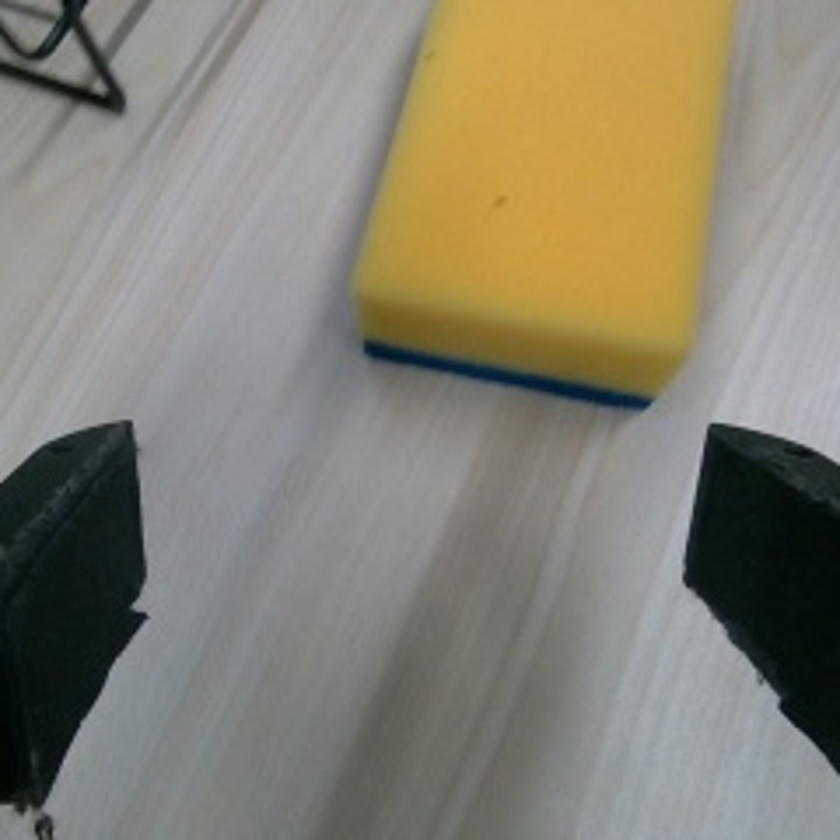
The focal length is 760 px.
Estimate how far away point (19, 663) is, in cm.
6.6
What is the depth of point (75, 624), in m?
0.077
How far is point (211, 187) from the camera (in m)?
0.211
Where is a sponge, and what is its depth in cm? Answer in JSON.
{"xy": [554, 173], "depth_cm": 16.2}
